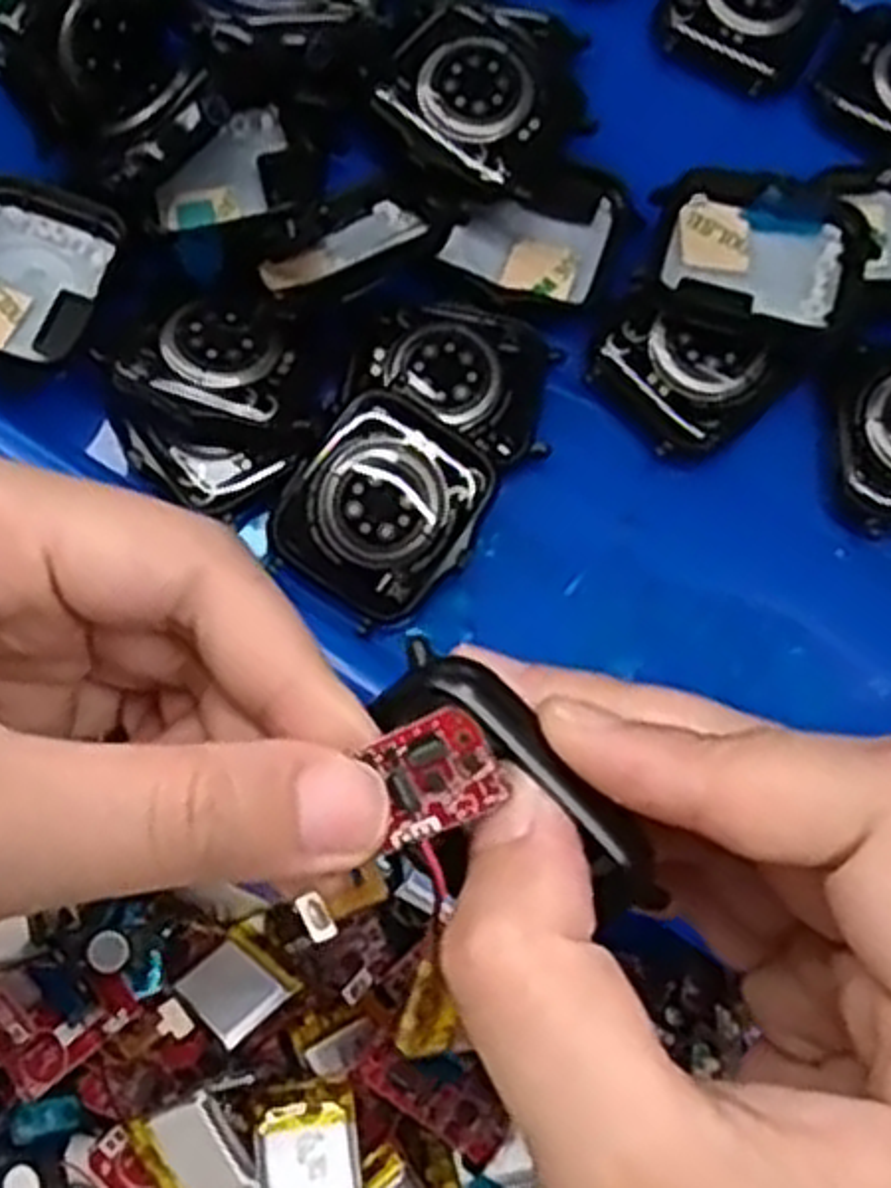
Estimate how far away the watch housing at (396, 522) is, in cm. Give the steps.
Opposite edges: (443, 422), (319, 590)
True span ~ 4.2 cm
Span in pixels = sqrt((443 - 319)**2 + (590 - 422)**2) = 209 px
Focal length ~ 1310 px
Depth = focal length * true span / span in pixels = 1310 * 4.2 / 209 = 26.3 cm
